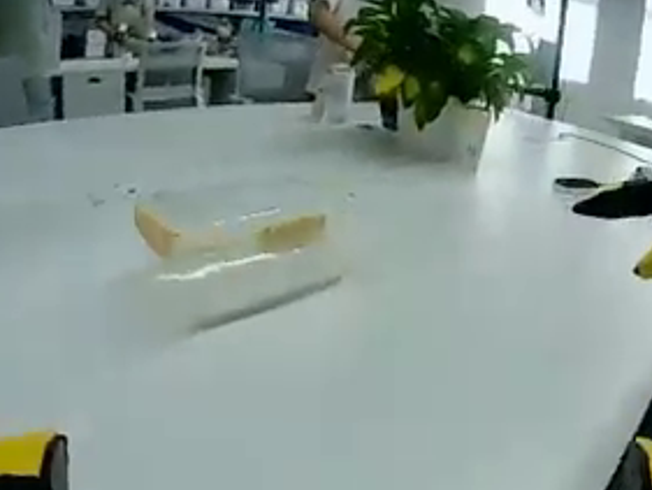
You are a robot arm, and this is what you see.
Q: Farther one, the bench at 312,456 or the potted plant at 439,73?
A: the potted plant
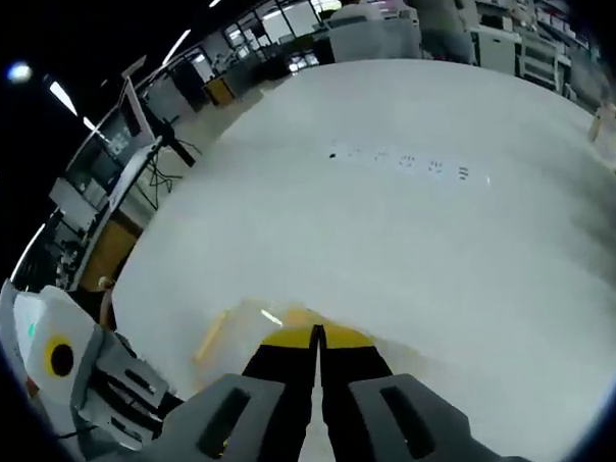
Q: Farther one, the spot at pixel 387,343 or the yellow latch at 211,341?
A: the yellow latch at 211,341
